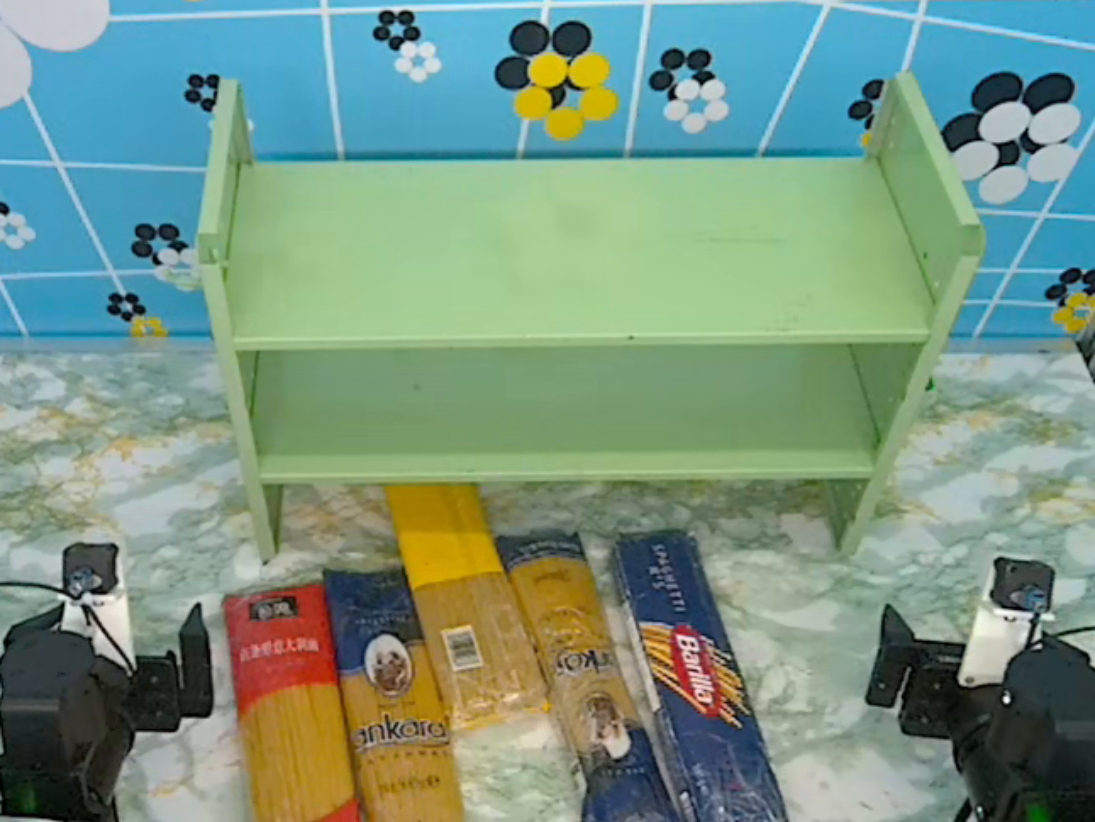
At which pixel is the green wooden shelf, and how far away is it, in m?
(656, 322), 0.859 m
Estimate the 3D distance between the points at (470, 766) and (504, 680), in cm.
7.0
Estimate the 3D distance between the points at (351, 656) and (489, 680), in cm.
11.1
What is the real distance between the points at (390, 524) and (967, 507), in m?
0.510
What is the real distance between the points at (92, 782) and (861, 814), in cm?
55.4
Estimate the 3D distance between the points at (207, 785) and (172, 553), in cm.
22.4
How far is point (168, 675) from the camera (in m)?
0.847
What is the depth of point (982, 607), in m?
0.827
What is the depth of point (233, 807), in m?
0.931
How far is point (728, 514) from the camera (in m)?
1.097
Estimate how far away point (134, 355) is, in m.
1.239
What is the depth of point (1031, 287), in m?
1.214
